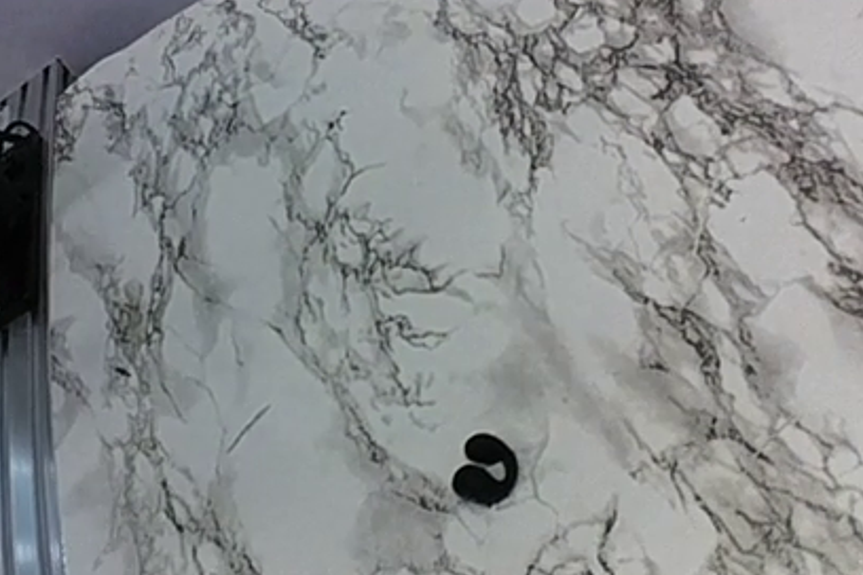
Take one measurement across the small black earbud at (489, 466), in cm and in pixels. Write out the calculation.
Actual size ≈ 2.5 cm
Endpoints: (476, 502), (499, 440)
Apparent size = √((499 − 476)² + (502 − 440)²) = 66 px
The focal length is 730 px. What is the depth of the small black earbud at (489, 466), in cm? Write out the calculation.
Distance from the camera = focal length × actual size / apparent size = 730 × 2.5 / 66 = 27.7 cm
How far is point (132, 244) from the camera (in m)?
0.44
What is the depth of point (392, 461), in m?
0.29
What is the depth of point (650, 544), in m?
0.23
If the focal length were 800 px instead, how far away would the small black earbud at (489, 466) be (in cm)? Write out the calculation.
Distance from the camera = focal length × actual size / apparent size = 800 × 2.5 / 66 = 30.3 cm
